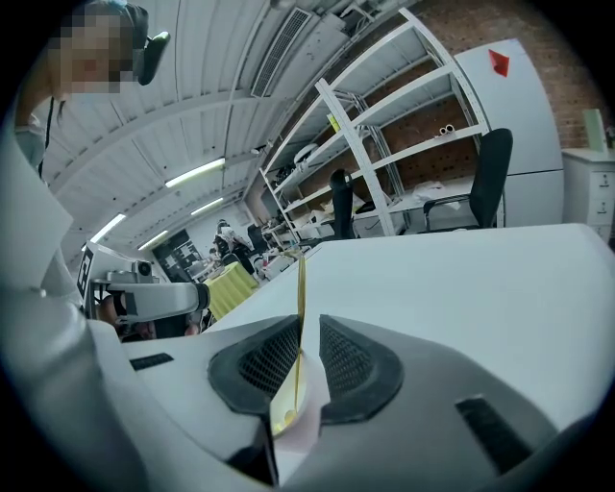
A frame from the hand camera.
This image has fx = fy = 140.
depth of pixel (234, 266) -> The depth is 164.6 centimeters.
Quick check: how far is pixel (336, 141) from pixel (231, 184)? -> Close to 473.3 centimeters.
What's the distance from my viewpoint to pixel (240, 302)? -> It's 152.0 centimeters away.
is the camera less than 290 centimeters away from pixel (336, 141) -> Yes
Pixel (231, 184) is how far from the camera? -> It's 469.4 centimeters away.
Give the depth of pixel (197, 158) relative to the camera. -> Maybe 229.0 centimeters.
